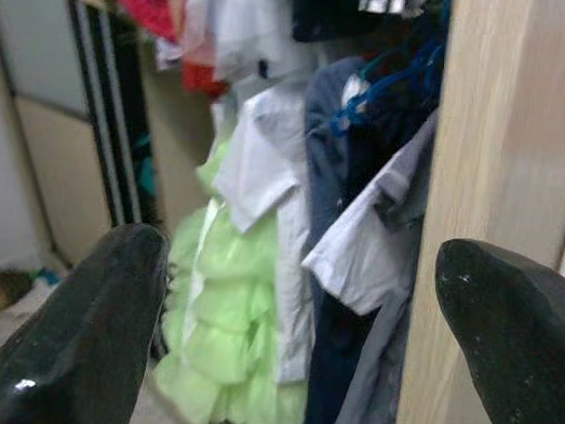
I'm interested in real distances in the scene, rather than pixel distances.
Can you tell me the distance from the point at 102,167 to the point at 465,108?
2.620 ft

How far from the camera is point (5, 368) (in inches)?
2.21

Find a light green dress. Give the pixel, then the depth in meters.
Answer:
(223, 322), 0.708 meters

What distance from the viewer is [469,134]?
285mm

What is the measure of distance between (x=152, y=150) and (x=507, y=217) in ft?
2.443

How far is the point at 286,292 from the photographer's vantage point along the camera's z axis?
0.644 m

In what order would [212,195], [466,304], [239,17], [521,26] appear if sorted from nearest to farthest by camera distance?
1. [466,304]
2. [521,26]
3. [239,17]
4. [212,195]

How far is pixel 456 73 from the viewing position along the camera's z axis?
0.912 ft

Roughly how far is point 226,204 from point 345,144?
234 mm

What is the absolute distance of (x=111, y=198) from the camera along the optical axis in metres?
0.941

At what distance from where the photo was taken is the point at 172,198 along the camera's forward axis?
37.24 inches

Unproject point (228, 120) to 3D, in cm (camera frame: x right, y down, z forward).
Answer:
(-8.3, -13.9, 67.1)

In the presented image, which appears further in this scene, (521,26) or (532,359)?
(521,26)

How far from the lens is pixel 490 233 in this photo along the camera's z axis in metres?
0.302

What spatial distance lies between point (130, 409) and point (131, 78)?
2.831 feet

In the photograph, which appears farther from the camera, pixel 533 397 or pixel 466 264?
pixel 466 264

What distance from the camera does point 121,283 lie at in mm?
72

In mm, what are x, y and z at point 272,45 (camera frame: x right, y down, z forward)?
(-13, -214, 570)
